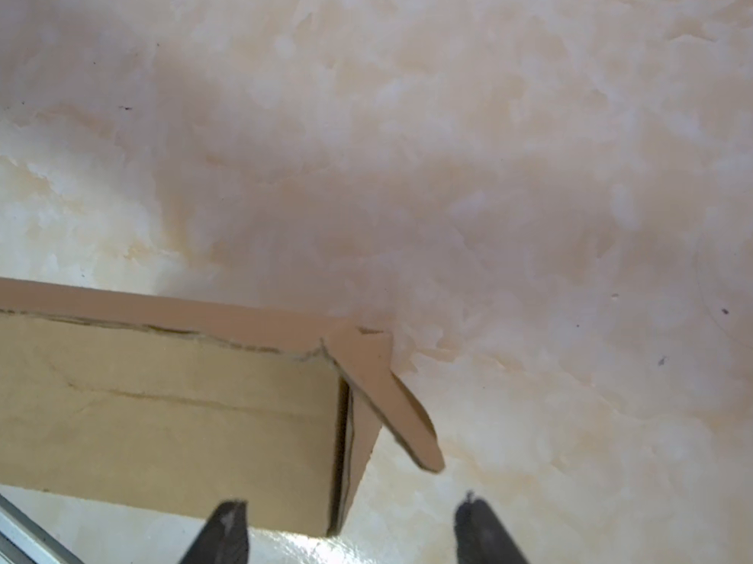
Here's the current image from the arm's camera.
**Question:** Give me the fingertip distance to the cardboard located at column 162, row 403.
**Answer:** 8.0 cm

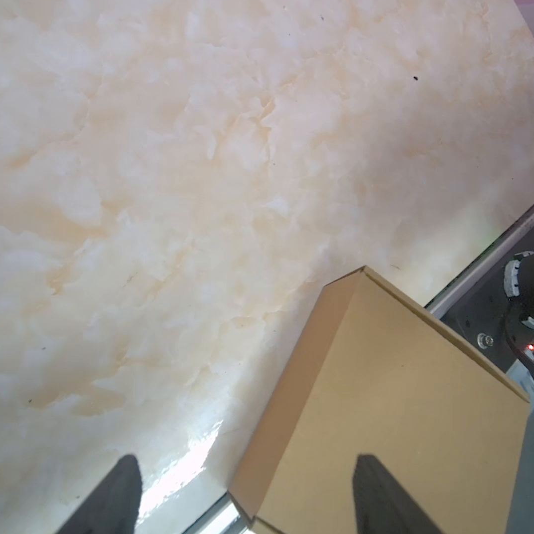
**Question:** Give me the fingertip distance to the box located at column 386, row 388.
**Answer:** 13.6 cm

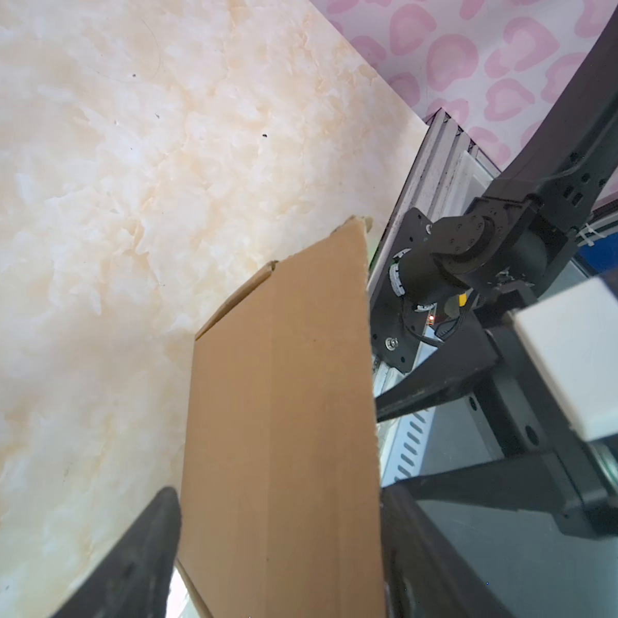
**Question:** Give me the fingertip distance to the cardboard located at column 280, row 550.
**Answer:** 3.1 cm

